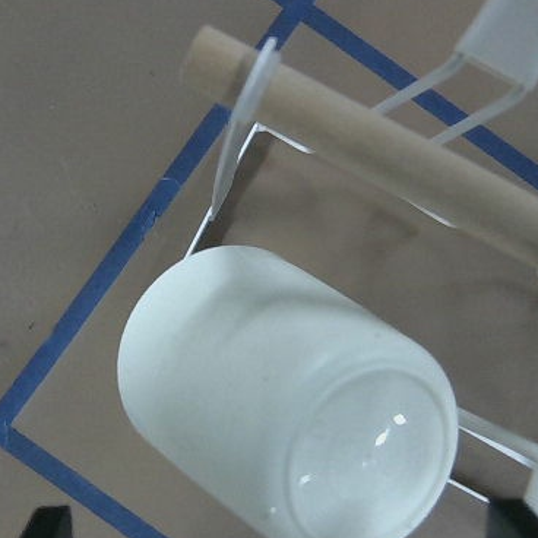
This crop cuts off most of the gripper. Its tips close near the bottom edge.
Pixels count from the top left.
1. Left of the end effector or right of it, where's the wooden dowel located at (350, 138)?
right
